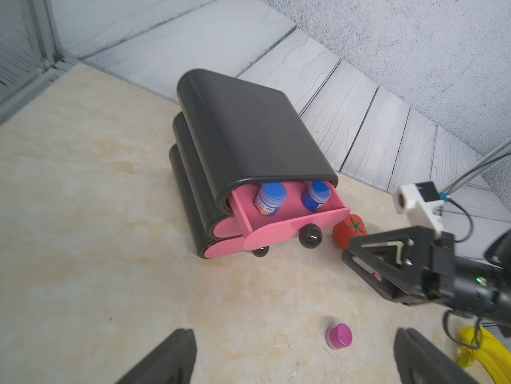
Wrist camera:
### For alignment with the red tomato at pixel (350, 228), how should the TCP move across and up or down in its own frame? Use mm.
right: 136 mm, down: 165 mm

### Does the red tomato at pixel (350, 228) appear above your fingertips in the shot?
yes

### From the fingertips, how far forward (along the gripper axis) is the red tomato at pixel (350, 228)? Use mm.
341 mm

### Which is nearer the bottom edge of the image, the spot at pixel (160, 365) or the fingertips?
the spot at pixel (160, 365)

